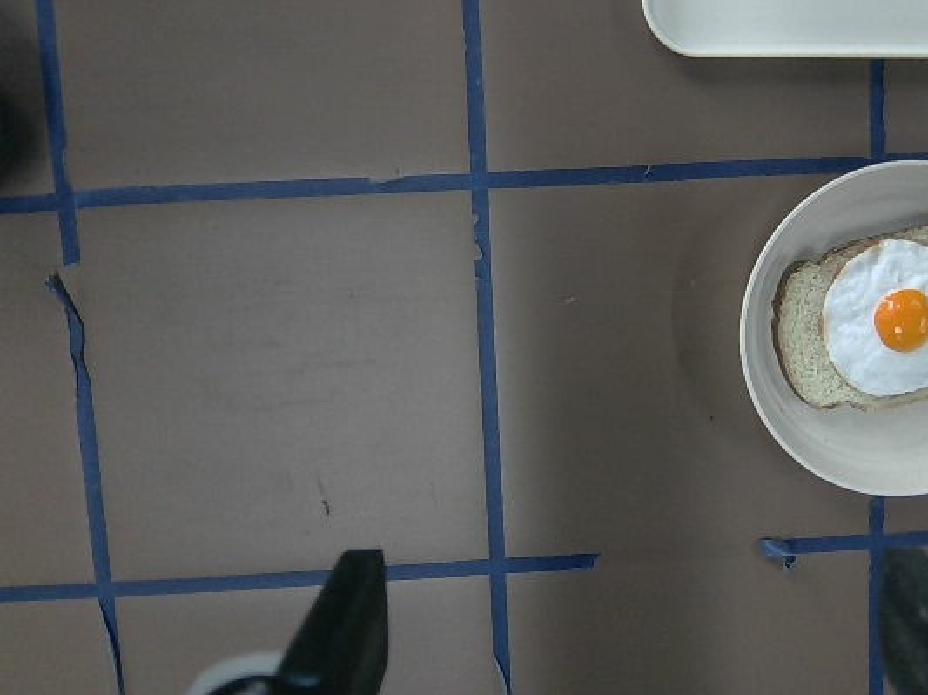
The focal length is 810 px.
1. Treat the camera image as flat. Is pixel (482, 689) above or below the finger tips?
Below.
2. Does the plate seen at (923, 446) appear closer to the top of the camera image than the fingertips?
Yes.
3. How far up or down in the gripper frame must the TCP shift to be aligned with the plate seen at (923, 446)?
Down 8.3 centimeters.
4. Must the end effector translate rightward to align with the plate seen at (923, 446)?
Yes.
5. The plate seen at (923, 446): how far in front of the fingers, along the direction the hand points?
About 33.2 centimeters.
